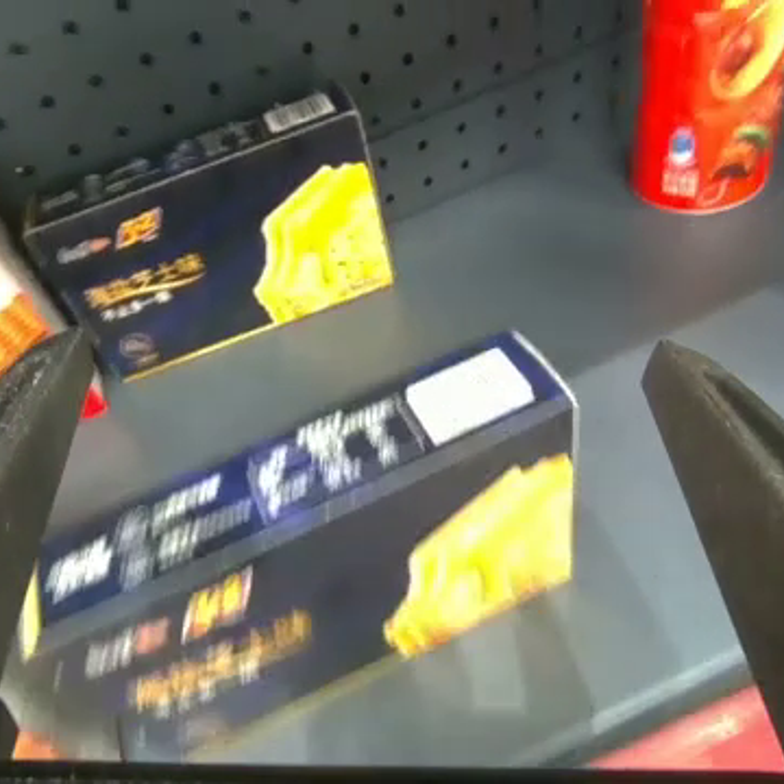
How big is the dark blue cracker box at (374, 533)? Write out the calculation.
Real size ≈ 17.0 cm
Edges: (35, 690), (573, 442)
Size in the image = √((573 - 35)² + (690 - 442)²) = 592 px
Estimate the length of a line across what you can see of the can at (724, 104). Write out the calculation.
Real size ≈ 6.5 cm
Edges: (642, 98), (781, 109)
Size in the image = √((781 - 642)² + (109 - 98)²) = 139 px
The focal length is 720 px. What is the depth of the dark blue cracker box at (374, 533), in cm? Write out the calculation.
Distance from the camera = focal length · real size / size in the image = 720 · 17.0 / 592 = 20.7 cm
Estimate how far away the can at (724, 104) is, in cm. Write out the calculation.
Distance from the camera = focal length · real size / size in the image = 720 · 6.5 / 139 = 33.7 cm
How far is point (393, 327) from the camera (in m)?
0.376
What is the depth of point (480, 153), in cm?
41.8
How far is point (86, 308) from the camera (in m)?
0.359
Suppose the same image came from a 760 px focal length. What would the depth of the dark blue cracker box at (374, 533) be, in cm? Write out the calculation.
Distance from the camera = focal length · real size / size in the image = 760 · 17.0 / 592 = 21.8 cm
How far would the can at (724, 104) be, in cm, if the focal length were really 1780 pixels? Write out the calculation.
Distance from the camera = focal length · real size / size in the image = 1780 · 6.5 / 139 = 83.2 cm
